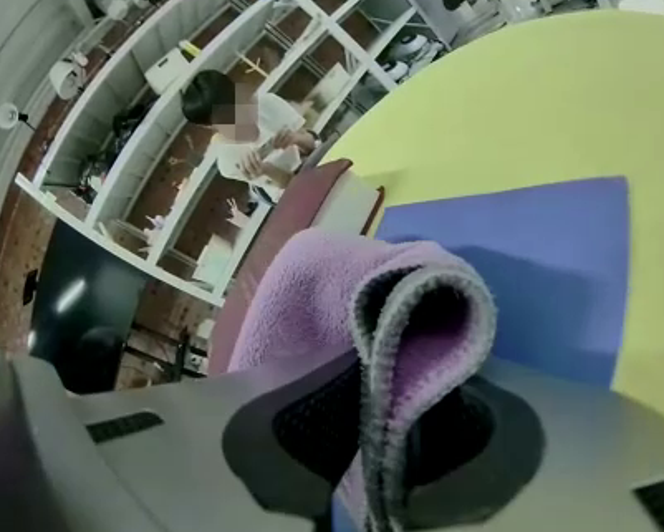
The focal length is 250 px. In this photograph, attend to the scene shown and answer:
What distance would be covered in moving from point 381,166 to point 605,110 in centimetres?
19.1

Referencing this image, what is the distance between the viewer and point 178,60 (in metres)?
1.15

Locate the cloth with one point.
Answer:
(353,289)

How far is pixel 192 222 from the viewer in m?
1.98

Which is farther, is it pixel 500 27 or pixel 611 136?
pixel 500 27

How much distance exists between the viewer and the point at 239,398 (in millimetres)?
92

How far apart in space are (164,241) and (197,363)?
52.56 inches

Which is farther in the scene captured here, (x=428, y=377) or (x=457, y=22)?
(x=457, y=22)

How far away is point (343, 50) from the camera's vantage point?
198.4 centimetres

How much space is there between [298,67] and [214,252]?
181.8 centimetres

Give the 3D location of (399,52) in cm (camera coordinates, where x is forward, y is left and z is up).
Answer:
(183.4, -58.5, 210.5)

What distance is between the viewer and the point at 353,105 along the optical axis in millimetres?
2212

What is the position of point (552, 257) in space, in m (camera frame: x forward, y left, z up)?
(0.076, -0.086, -0.001)

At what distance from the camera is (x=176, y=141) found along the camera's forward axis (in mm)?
1778

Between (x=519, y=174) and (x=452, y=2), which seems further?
(x=452, y=2)

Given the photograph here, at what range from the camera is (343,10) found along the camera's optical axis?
1.35 m

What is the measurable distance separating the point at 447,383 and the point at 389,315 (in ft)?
0.10

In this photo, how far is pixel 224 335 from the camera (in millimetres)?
250
